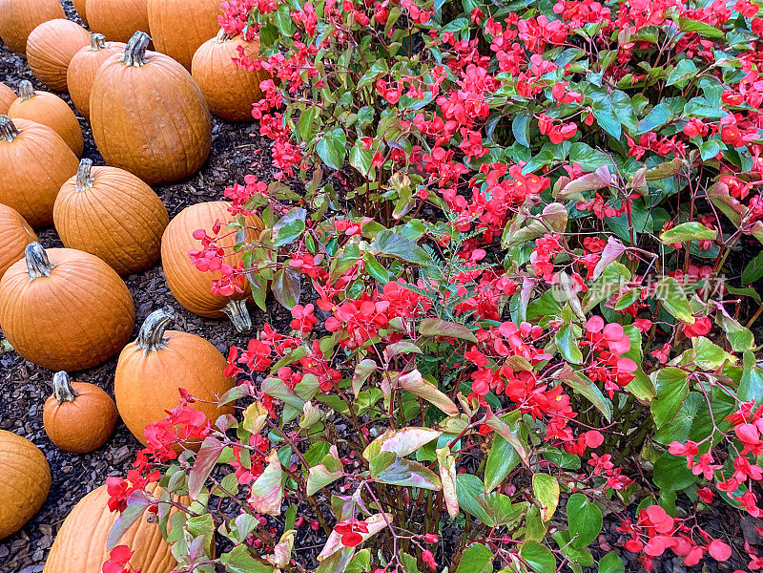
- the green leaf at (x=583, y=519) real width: 0.05 metres
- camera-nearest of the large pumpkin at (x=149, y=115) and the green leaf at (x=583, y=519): The green leaf
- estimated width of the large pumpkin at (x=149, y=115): 0.28 metres
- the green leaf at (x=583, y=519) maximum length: 0.07 metres
